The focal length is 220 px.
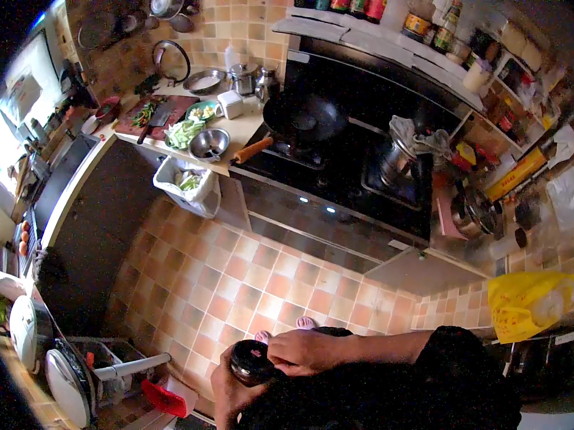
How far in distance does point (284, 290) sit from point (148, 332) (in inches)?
39.78

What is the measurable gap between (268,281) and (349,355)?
1143mm

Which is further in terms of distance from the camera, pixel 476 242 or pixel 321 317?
pixel 321 317

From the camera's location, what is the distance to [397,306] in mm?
1318

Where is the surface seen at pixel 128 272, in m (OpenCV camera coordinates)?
(-1.088, 0.373, 1.177)

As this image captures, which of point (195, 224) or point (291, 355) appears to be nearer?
point (291, 355)

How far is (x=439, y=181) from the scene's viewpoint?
0.776 meters

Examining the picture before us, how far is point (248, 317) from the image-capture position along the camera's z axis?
4.153 ft

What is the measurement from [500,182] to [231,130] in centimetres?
127.0

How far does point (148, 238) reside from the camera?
4.146ft

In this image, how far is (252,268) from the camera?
1398 mm

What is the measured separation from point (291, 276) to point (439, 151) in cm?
114.7

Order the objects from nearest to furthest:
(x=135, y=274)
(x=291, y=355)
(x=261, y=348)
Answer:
(x=291, y=355)
(x=261, y=348)
(x=135, y=274)

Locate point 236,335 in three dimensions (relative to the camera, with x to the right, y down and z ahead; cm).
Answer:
(-34.0, 75.8, 123.4)

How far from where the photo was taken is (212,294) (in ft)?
4.315

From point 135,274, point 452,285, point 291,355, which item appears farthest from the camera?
point 135,274

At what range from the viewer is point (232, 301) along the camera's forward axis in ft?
4.315

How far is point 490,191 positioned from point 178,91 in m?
1.661

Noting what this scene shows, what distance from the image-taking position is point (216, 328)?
4.039ft

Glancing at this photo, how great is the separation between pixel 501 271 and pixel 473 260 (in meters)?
0.191

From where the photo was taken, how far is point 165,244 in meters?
1.304

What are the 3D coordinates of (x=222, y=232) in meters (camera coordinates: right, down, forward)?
(-0.419, 0.109, 1.395)
